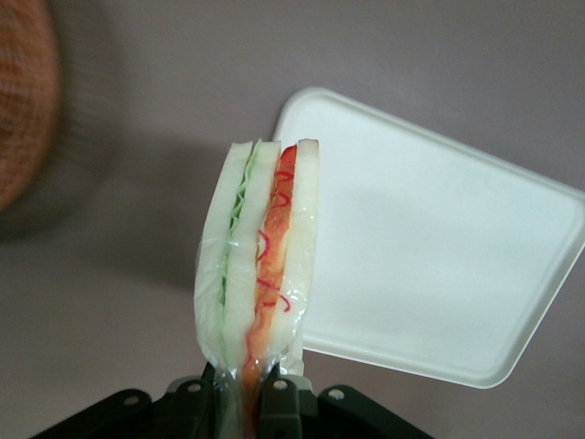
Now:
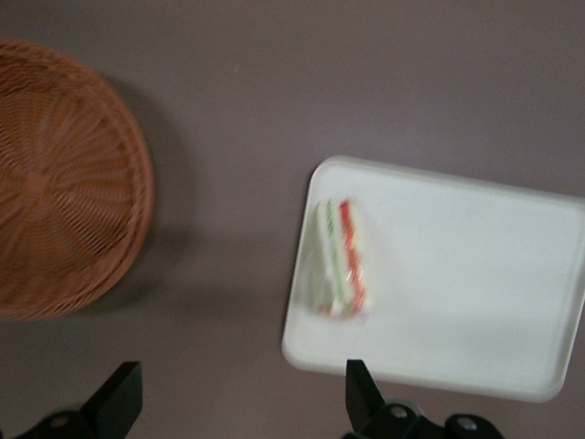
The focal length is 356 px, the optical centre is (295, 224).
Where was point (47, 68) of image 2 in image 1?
out of view
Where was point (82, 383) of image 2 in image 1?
out of view
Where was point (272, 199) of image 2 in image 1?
[232, 130]
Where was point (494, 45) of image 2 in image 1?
out of view
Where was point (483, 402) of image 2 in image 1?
[431, 382]
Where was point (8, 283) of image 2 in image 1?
out of view
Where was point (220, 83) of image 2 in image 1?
out of view
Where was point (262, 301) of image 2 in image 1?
hidden
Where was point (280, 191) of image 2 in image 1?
[242, 120]
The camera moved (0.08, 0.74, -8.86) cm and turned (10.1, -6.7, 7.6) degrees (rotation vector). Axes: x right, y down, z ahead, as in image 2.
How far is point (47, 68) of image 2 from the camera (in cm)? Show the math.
Same point in image 1: out of view, so can't triangulate
Depth ≈ 37.2 cm
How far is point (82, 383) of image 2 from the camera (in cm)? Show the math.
Same point in image 1: out of view, so can't triangulate
Depth ≈ 45.4 cm
